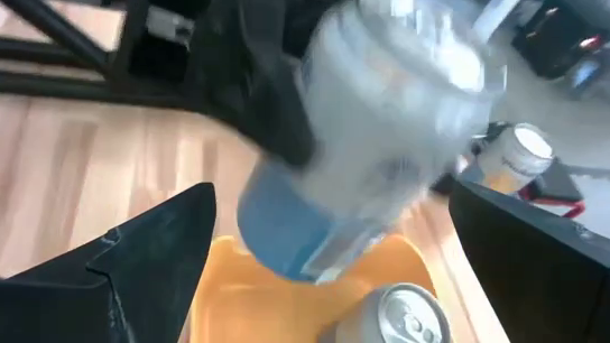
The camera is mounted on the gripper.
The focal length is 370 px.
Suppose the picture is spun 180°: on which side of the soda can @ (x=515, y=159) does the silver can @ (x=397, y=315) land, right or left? right
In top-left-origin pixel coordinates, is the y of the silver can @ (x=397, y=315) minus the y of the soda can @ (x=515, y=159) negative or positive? positive
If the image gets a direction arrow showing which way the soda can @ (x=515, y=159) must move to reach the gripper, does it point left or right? left
